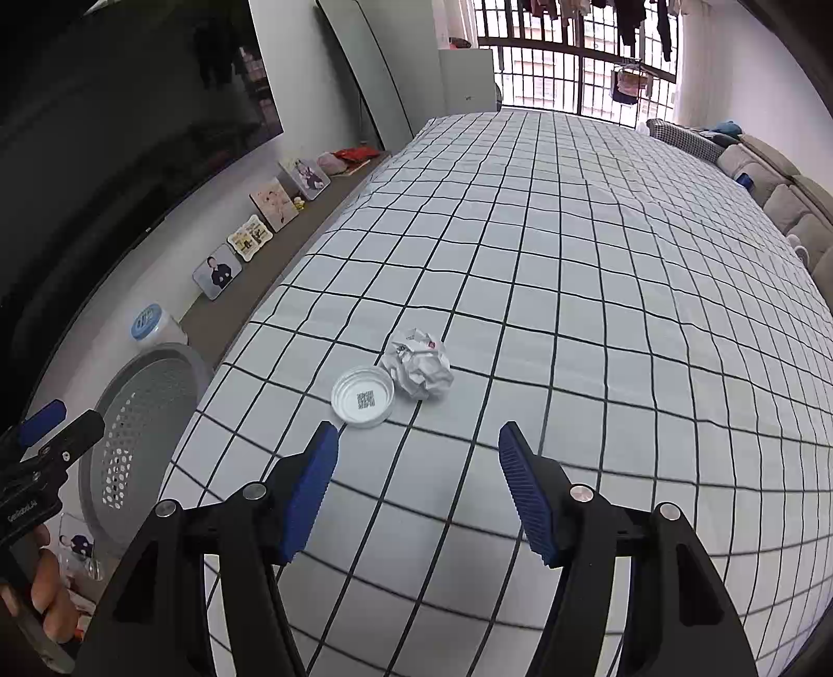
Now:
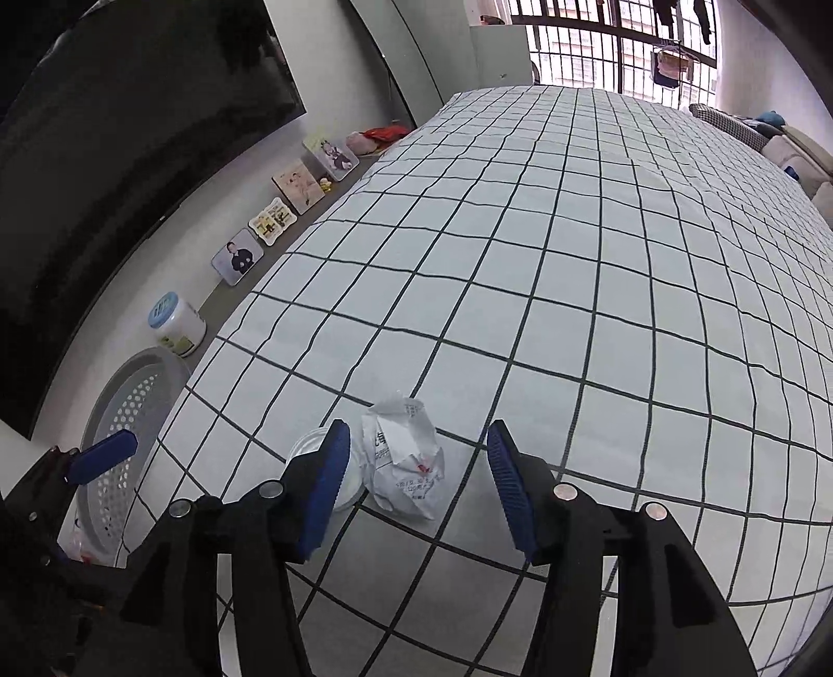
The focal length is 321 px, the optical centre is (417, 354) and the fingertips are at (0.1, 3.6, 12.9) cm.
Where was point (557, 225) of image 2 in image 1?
[527, 234]
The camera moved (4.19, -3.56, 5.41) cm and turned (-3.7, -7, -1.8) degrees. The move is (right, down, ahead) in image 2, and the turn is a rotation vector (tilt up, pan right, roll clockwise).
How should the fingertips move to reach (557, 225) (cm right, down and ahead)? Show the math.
Match in image 1: (527, 234)
Lens distortion: too large to triangulate
Estimated depth ≈ 20.8 cm
Right of the camera ≈ 10.5 cm
Down from the camera ≈ -9.6 cm
Offset = (right, down, depth) - fingertips = (10.5, -9.6, 20.8) - (0.1, 3.6, 12.9) = (10.4, -13.2, 7.9) cm
Between the fingers? no
